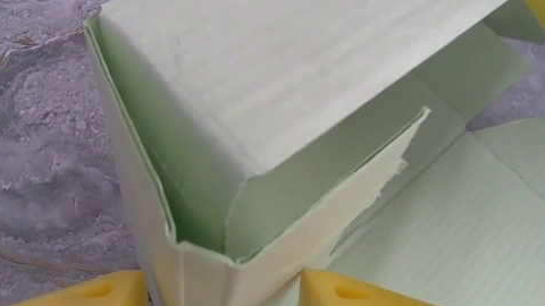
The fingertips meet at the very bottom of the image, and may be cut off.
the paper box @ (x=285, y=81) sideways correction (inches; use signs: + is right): 0.3
